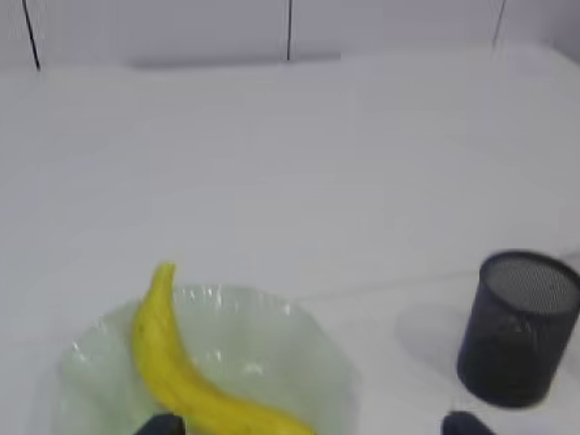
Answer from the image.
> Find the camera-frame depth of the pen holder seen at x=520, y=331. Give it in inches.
19.4 in
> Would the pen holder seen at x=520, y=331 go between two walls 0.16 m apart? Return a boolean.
True
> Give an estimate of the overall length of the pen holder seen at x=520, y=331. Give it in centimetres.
13.0 cm
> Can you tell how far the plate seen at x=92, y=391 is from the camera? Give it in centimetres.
48.4 cm
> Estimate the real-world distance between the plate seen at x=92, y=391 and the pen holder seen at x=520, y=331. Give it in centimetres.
32.8 cm
